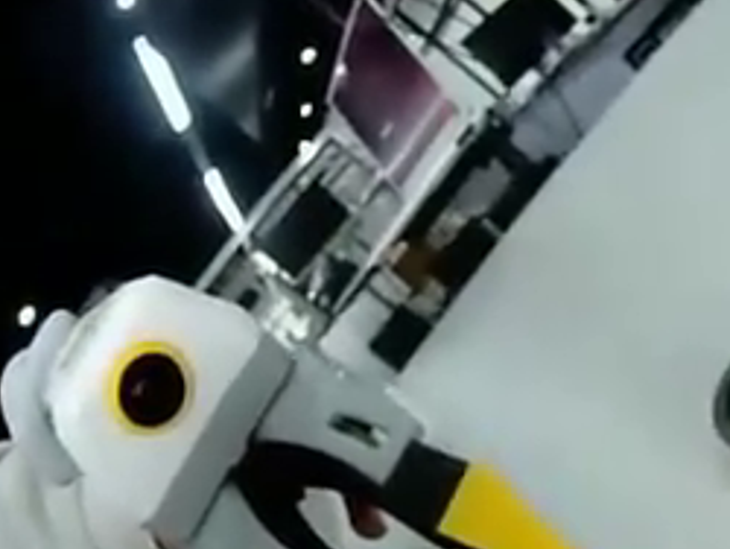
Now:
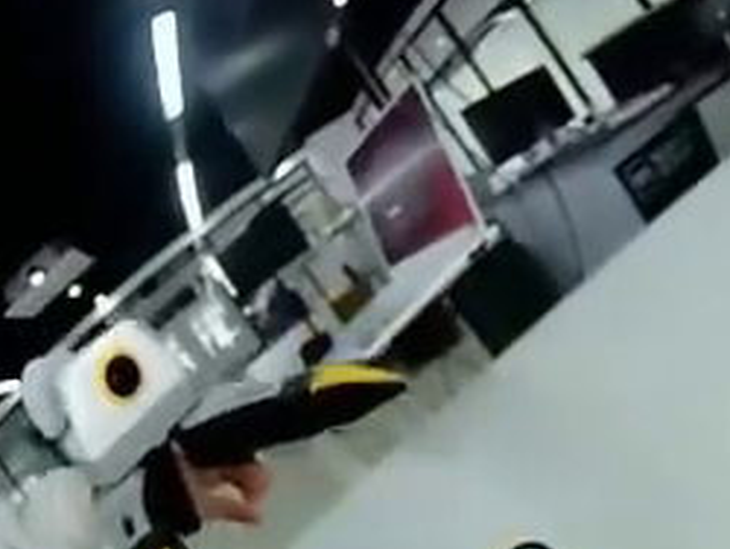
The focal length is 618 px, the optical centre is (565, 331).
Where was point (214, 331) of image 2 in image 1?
[288, 325]
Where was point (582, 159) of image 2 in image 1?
[588, 56]
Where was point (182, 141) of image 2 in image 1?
[200, 150]
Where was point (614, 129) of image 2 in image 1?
[614, 19]
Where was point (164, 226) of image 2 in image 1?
[210, 236]
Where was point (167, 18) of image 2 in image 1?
[146, 39]
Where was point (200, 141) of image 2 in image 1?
[217, 146]
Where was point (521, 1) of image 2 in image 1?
out of view
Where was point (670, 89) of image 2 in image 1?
out of view
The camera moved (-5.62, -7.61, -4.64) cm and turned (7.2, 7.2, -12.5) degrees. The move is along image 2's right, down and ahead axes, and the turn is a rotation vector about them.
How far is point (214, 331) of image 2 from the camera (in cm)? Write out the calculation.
In image 1: (288, 325)
Lens distortion: too large to triangulate
Depth ≈ 454.7 cm
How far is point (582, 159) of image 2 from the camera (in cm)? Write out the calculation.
In image 1: (588, 56)
Lens distortion: too large to triangulate
Depth ≈ 222.4 cm
